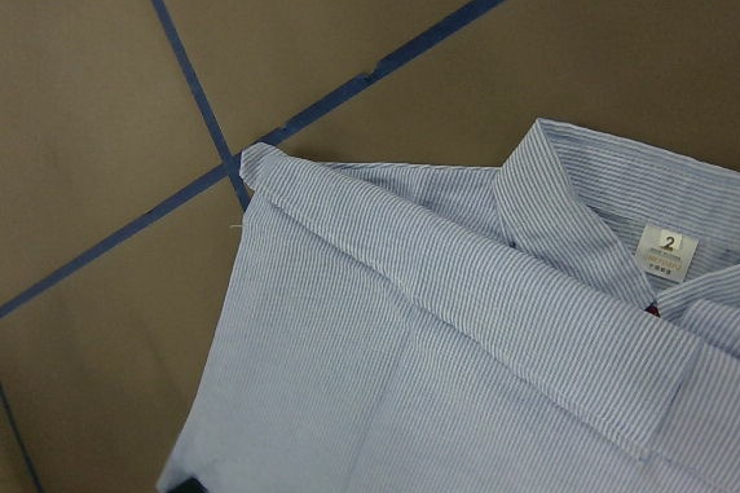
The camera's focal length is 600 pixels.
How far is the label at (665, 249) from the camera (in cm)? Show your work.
Physical size ≈ 2.3 cm
Endpoints: (657, 276), (672, 231)
Apparent size = √((672 - 657)² + (276 - 231)²) = 47 px
Distance = focal length · physical size / apparent size = 600 · 2.3 / 47 = 29.4 cm
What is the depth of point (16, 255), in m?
0.550
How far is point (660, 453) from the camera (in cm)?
28.1
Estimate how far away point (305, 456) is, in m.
0.383
